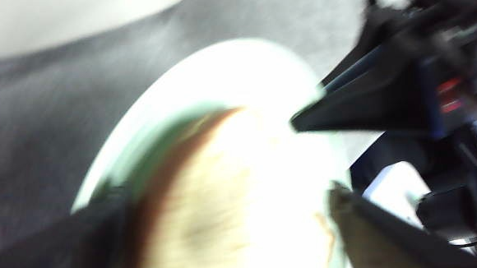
Where does the bread lie vertically with respect to the gripper's line of approach, according to the wrist camera (inches)? Leave out the unit. Count down as positive.

0.4

What is the depth value of the bread (inches)? Leave out the unit.

5.0

